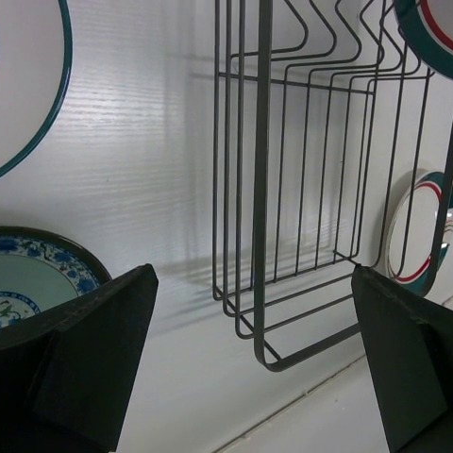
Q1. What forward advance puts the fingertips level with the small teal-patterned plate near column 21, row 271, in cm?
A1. Along where the gripper points, the separation between its tips and the small teal-patterned plate near column 21, row 271 is 5.5 centimeters.

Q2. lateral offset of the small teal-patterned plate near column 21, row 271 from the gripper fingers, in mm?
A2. The off-center distance of the small teal-patterned plate near column 21, row 271 from the gripper centerline is 158 millimeters left.

